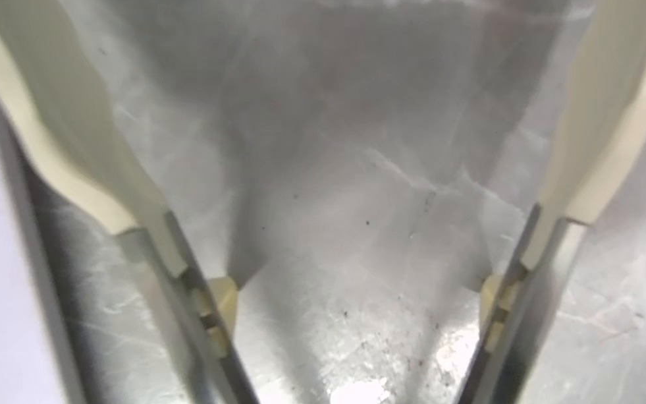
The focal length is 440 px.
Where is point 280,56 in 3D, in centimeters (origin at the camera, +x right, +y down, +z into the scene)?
(-1.1, -3.8, 12.4)

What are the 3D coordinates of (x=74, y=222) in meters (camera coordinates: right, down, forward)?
(-0.073, 0.006, 0.136)

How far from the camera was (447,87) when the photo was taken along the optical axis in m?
0.122

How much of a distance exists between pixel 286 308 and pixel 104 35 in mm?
89

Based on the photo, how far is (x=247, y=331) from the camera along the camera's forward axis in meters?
0.139

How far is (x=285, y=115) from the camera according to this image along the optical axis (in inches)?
4.97

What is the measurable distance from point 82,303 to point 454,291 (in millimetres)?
113

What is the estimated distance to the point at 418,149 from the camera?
125mm

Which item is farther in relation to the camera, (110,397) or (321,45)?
(110,397)

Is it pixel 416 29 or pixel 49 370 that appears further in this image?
pixel 49 370

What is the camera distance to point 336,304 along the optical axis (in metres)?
0.135

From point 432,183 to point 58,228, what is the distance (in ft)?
0.363

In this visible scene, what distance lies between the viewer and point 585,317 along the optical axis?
13.0 centimetres

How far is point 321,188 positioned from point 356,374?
0.056m

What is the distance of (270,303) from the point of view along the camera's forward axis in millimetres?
136

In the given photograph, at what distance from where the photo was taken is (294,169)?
12.9 cm

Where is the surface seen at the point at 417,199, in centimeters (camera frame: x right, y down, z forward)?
(2.8, -0.1, 12.8)

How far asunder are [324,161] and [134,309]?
7.2 cm

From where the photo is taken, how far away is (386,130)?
0.410 ft

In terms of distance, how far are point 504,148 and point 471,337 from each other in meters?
0.055
